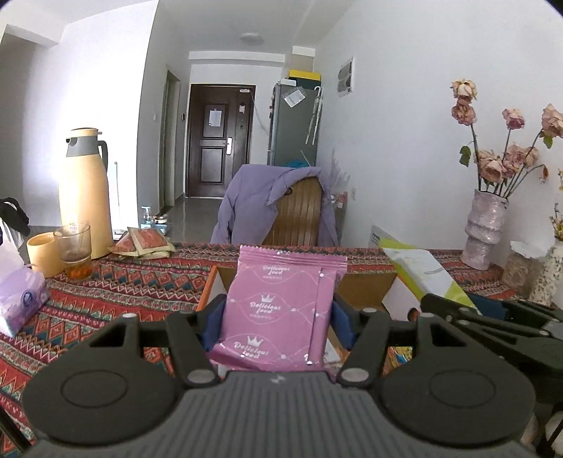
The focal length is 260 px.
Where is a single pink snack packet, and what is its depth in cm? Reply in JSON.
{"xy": [281, 310], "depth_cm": 12.9}
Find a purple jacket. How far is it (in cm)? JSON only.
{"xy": [267, 204], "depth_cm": 121.9}
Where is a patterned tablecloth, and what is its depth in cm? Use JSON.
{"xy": [123, 285], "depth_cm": 44.2}
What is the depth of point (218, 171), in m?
4.604
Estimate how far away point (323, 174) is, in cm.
122.8
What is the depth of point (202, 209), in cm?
388.5
